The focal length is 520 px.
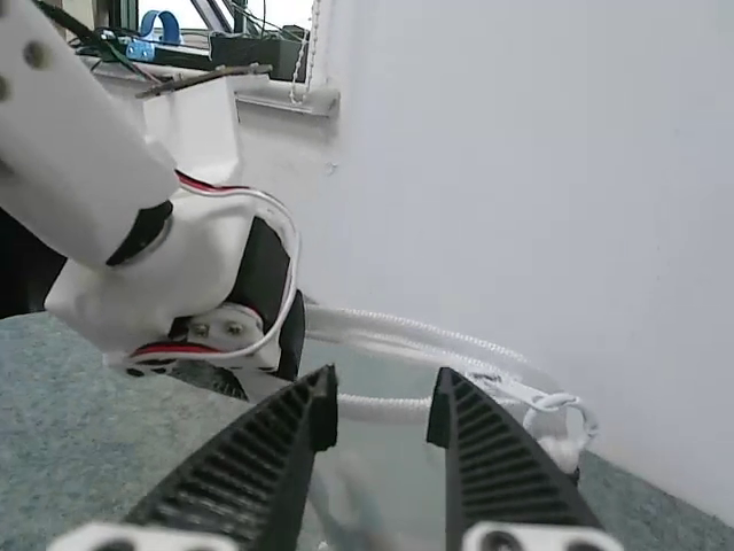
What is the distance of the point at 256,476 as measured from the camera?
89mm

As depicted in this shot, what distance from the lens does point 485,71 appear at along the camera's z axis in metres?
0.475

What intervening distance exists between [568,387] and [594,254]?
0.119 metres

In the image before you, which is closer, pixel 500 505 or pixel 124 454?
pixel 500 505

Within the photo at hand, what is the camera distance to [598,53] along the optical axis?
40.8 cm

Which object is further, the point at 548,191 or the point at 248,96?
the point at 248,96

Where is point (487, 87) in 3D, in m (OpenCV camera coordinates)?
(0.101, -0.173, 0.477)

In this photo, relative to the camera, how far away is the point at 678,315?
0.395 meters

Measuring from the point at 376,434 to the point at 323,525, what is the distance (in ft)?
0.324

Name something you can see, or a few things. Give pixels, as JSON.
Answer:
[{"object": "zip", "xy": [543, 402]}]

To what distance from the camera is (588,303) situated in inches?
17.36

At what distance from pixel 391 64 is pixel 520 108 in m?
0.158

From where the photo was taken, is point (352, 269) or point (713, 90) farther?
point (352, 269)

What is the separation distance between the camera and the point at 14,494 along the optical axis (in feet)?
1.065

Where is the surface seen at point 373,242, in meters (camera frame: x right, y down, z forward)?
(-0.005, -0.039, 0.606)

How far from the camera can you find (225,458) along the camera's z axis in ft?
0.299

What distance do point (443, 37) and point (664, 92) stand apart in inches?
8.28

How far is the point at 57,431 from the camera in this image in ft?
1.240
